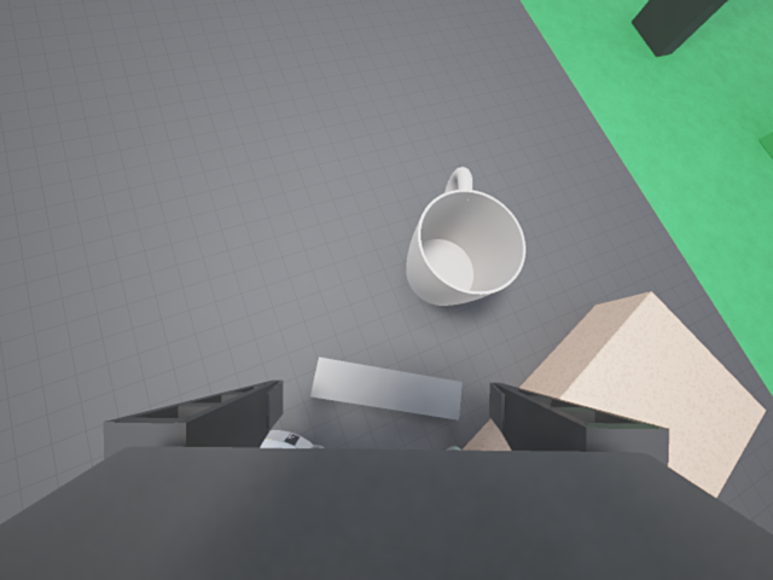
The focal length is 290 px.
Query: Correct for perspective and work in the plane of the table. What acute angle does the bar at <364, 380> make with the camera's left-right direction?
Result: 9 degrees
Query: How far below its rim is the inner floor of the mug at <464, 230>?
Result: 2.4 inches
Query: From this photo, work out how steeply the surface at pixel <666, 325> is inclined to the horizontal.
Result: 0 degrees
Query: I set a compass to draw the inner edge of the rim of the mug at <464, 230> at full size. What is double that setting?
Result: 2.7 inches
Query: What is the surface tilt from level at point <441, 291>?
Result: 87 degrees
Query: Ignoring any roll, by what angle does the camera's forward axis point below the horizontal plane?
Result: 73 degrees
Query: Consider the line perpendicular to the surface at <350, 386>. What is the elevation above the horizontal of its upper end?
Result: 90 degrees
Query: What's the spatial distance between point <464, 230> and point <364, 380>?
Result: 5.4 inches
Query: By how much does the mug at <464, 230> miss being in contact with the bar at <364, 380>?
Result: 2.1 inches
